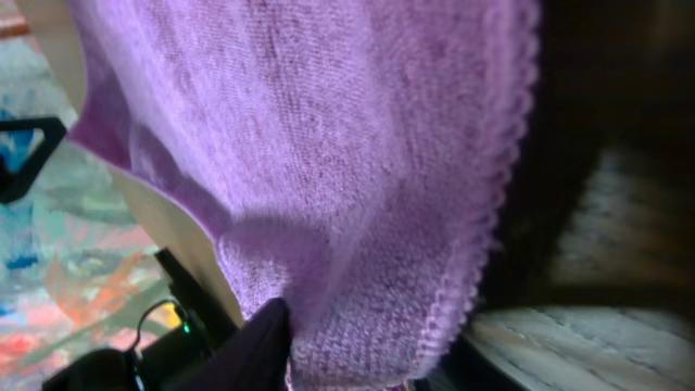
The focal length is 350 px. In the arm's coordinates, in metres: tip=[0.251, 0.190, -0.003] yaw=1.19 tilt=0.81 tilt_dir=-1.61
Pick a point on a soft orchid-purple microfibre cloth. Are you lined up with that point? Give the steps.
Soft orchid-purple microfibre cloth: at (315, 117)
Where the gripper would land if lowered straight down: (380, 290)
Offset right in the picture ≈ -0.022 m
Offset up in the picture ≈ 0.048 m
Picture right, in the arm's axes = (cos(yaw), sin(yaw)) = (cos(1.19), sin(1.19)) = (0.372, 0.928)
Picture up, in the arm's axes = (-sin(yaw), cos(yaw)) = (-0.928, 0.372)
Move = offset right × picture right + offset up × picture up = -0.022 × (0.372, 0.928) + 0.048 × (-0.928, 0.372) = (-0.053, -0.003) m
Target = tip + move = (0.251, 0.190) + (-0.053, -0.003) = (0.198, 0.187) m
Length of the move = √((-0.053)² + (-0.003)²) = 0.053 m
Lined up (within 0.02 m)? 0.053 ≥ 0.02, so no
